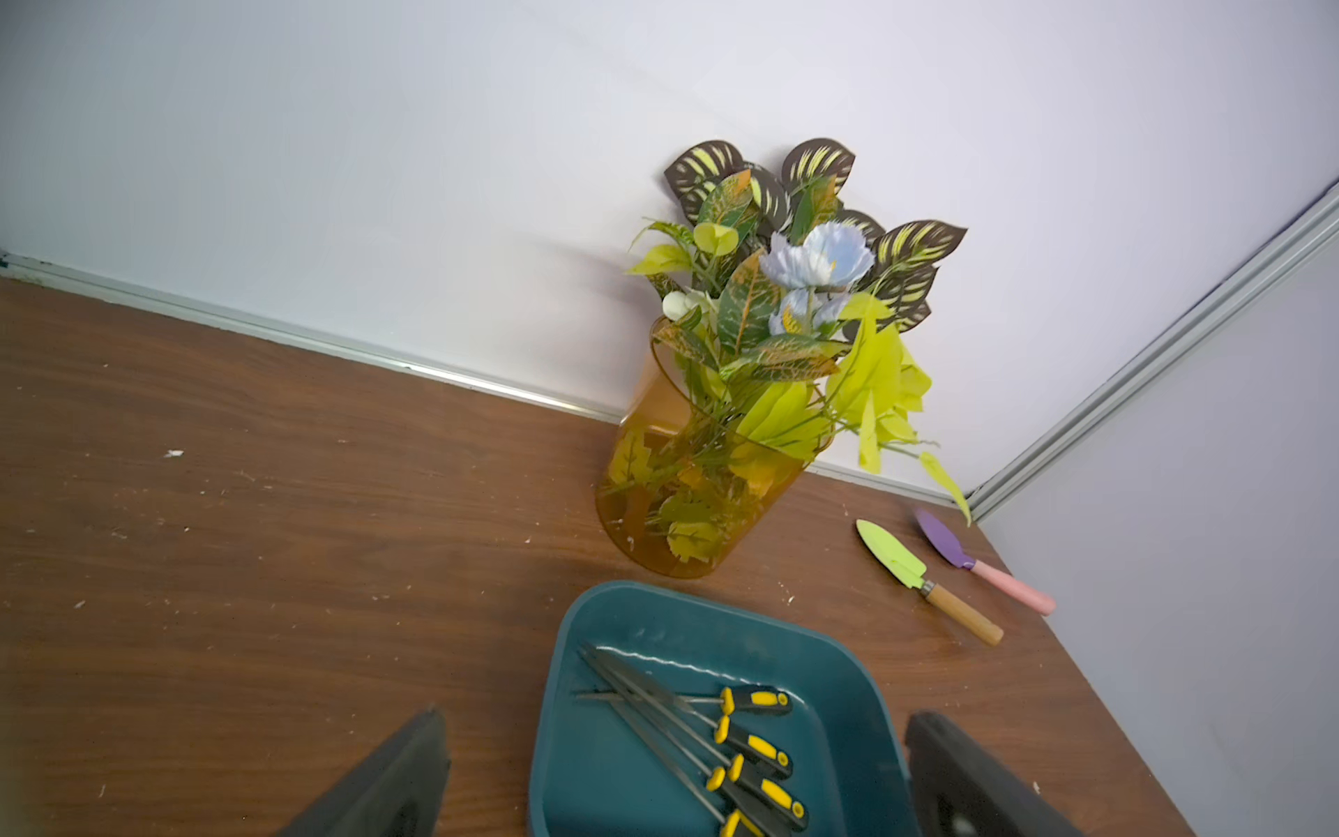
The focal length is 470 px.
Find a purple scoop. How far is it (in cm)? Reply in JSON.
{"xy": [932, 524], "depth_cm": 68.0}
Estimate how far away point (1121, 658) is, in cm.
60.1
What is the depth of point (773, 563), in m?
0.502
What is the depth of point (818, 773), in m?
0.354
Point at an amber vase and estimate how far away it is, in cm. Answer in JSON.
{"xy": [690, 483], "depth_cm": 37.9}
